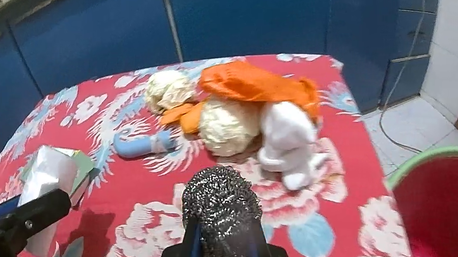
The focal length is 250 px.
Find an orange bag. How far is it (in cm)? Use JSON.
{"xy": [237, 80], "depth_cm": 18.2}
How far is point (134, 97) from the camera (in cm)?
34.7
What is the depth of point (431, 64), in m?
0.937
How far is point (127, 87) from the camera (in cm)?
37.3
